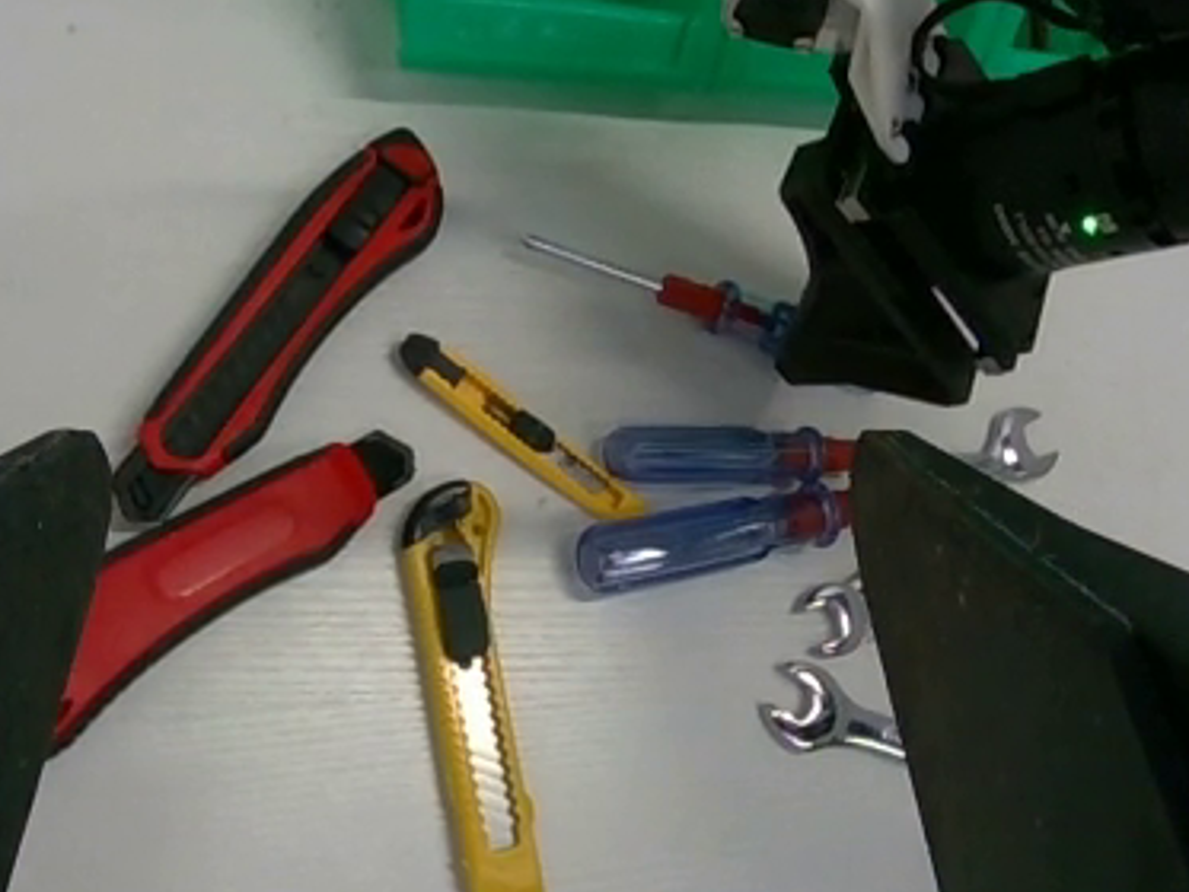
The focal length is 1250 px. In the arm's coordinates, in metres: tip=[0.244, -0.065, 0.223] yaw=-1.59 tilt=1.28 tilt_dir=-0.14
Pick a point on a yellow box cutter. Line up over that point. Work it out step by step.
Yellow box cutter: at (447, 533)
Spot straight below the gripper: (212, 662)
Error right in the picture ≈ 0.068 m
Error up in the picture ≈ 0.041 m
Picture right, in the arm's axes = (cos(yaw), sin(yaw)) = (cos(-1.59), sin(-1.59)) = (-0.019, -1.000)
Picture up, in the arm's axes = (-sin(yaw), cos(yaw)) = (1.000, -0.019)
Move = error right · picture right + error up · picture up = 0.068 · (-0.019, -1.000) + 0.041 · (1.000, -0.019) = (0.040, -0.069) m
New position = tip + move = (0.244, -0.065) + (0.040, -0.069) = (0.284, -0.134) m
Length of the move = √(0.040² + (-0.069)²) = 0.080 m
Lined up before moving (within 0.02 m)? 0.080 ≥ 0.02, so no
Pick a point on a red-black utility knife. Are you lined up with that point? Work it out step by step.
Red-black utility knife: at (377, 208)
Spot straight below the gripper: (212, 662)
Error right in the picture ≈ 0.039 m
Error up in the picture ≈ 0.145 m
Picture right, in the arm's axes = (cos(yaw), sin(yaw)) = (cos(-1.59), sin(-1.59)) = (-0.019, -1.000)
Picture up, in the arm's axes = (-sin(yaw), cos(yaw)) = (1.000, -0.019)
Move = error right · picture right + error up · picture up = 0.039 · (-0.019, -1.000) + 0.145 · (1.000, -0.019) = (0.144, -0.042) m
New position = tip + move = (0.244, -0.065) + (0.144, -0.042) = (0.388, -0.107) m
Length of the move = √(0.144² + (-0.042)²) = 0.150 m
Lined up (within 0.02 m)? 0.150 ≥ 0.02, so no
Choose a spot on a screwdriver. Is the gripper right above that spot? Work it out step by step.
Screwdriver: at (718, 304)
Spot straight below the gripper: (212, 662)
Error right in the picture ≈ 0.170 m
Error up in the picture ≈ 0.131 m
Picture right, in the arm's axes = (cos(yaw), sin(yaw)) = (cos(-1.59), sin(-1.59)) = (-0.019, -1.000)
Picture up, in the arm's axes = (-sin(yaw), cos(yaw)) = (1.000, -0.019)
Move = error right · picture right + error up · picture up = 0.170 · (-0.019, -1.000) + 0.131 · (1.000, -0.019) = (0.128, -0.172) m
New position = tip + move = (0.244, -0.065) + (0.128, -0.172) = (0.372, -0.237) m
Length of the move = √(0.128² + (-0.172)²) = 0.214 m
Lined up (within 0.02 m)? 0.214 ≥ 0.02, so no
